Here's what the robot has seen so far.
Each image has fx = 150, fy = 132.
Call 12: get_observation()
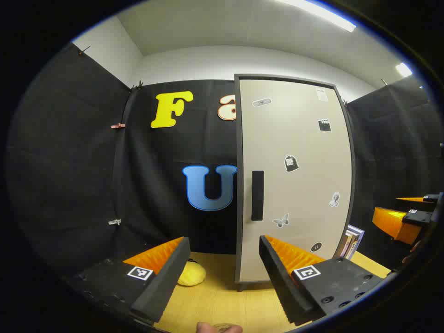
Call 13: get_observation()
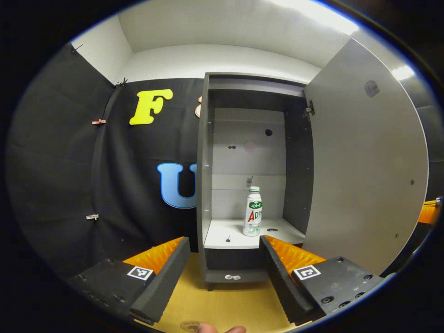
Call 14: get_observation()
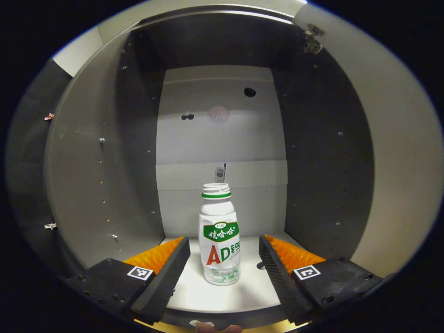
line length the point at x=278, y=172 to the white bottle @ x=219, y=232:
270 mm.
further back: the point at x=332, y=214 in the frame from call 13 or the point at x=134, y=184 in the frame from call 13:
The point at x=134, y=184 in the frame from call 13.
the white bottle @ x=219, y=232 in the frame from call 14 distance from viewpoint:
169 mm.
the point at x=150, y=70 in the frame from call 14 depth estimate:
283 mm.
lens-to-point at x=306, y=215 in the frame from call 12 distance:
357 mm.
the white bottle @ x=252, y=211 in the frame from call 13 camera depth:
476 mm.
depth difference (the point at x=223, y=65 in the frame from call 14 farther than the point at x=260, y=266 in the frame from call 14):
172 mm.
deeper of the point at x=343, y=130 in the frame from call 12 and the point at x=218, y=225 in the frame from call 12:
The point at x=218, y=225 in the frame from call 12.
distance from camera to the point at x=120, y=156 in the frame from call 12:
808 mm.
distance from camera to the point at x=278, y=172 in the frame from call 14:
375 mm.
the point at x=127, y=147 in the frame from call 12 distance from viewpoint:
837 mm.
